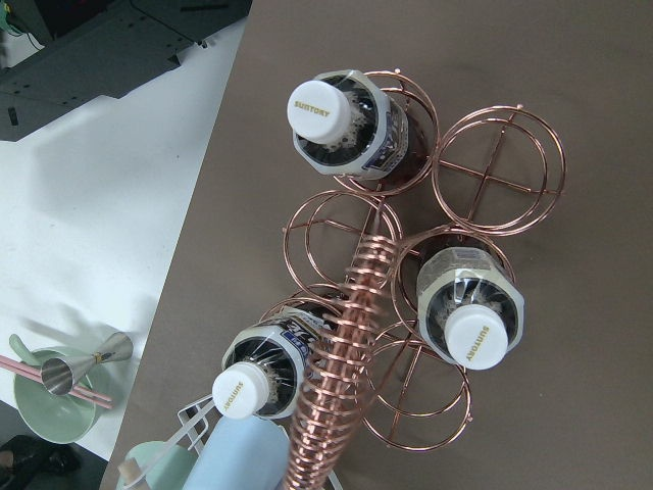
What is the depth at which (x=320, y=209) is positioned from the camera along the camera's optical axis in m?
0.475

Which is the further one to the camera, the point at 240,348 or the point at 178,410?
the point at 178,410

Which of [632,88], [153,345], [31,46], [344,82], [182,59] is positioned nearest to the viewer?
[344,82]

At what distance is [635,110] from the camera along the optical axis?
39.8 cm

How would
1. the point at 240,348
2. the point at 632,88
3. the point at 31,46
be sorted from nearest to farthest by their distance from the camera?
the point at 240,348 < the point at 632,88 < the point at 31,46

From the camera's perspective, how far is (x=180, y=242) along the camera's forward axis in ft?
1.706

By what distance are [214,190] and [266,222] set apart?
2.61 inches

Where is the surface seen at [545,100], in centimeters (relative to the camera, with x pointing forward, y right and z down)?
(41.4, 19.0, -12.8)

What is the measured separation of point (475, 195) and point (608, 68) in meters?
0.149

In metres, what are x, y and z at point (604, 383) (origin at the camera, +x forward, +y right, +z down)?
(0.430, 0.252, 0.123)

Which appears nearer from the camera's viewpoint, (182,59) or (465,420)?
(465,420)

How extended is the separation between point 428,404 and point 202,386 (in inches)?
9.75

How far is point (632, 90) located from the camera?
0.397m

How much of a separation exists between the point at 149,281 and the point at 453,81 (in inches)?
19.04

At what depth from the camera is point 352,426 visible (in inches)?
12.60

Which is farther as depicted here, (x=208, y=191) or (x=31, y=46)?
(x=31, y=46)

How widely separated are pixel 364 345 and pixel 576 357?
0.792 ft

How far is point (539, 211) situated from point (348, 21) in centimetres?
24.8

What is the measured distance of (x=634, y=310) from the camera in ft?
1.368

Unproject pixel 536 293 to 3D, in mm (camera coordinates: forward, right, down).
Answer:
(435, 191, 42)

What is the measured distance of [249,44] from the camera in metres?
0.470

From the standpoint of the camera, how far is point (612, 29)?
0.395m

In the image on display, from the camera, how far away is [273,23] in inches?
18.18
